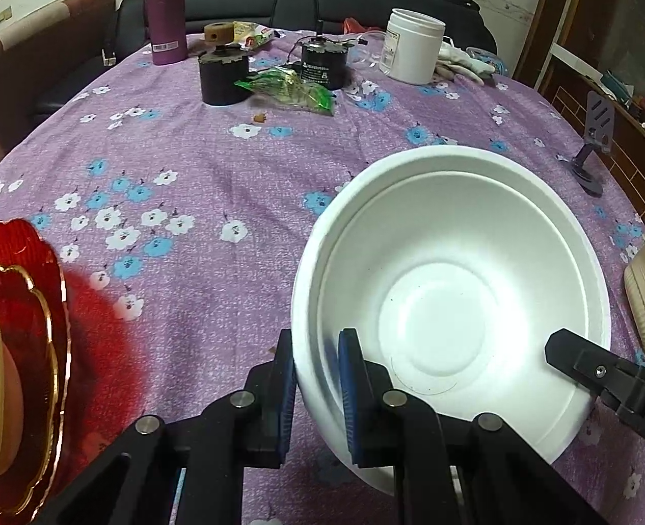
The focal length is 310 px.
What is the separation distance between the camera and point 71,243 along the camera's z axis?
0.179 meters

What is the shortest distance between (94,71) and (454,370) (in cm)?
159.9

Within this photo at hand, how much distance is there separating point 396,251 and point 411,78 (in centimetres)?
36.6

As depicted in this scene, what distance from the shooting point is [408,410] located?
72 mm

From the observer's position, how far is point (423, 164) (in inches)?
5.26

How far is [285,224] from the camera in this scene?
212mm

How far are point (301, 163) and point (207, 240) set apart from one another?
104 mm

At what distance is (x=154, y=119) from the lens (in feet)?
0.914

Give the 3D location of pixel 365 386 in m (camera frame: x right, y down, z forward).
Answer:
(0.012, 0.035, 0.084)

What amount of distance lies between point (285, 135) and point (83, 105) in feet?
0.970

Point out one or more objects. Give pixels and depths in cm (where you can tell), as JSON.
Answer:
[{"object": "white bowl", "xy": [455, 300], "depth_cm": 16.0}, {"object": "bench", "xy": [210, 188], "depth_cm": 22.4}, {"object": "red plate", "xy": [34, 310]}]

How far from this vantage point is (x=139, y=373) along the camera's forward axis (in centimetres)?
13.9

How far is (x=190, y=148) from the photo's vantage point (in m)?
0.250

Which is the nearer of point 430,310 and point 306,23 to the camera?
point 430,310

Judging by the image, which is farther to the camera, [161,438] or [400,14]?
[400,14]

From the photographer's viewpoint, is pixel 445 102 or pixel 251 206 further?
pixel 445 102

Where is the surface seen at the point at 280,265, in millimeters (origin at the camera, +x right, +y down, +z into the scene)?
(-26, 2, 193)

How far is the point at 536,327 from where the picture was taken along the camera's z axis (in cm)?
13.8
